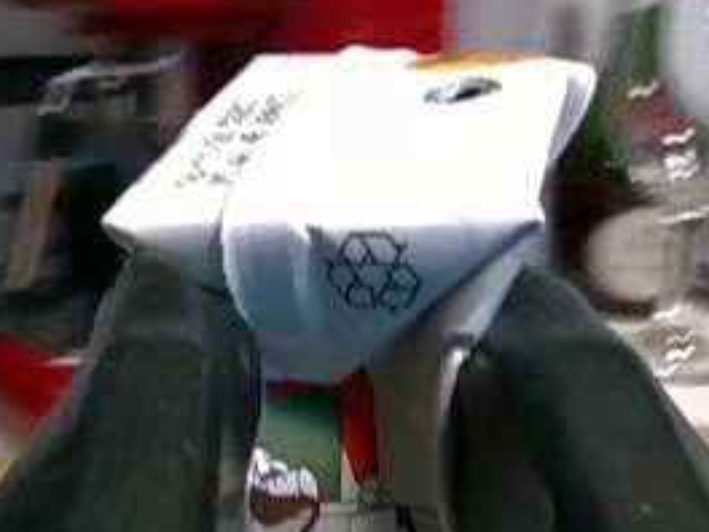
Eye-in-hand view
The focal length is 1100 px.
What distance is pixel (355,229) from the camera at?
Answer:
80 millimeters
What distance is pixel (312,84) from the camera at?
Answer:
108 millimeters
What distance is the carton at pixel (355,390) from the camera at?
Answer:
89 millimeters
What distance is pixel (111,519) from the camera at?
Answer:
60 millimeters
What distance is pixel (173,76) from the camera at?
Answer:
478 millimeters
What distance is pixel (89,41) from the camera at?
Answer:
491 millimeters
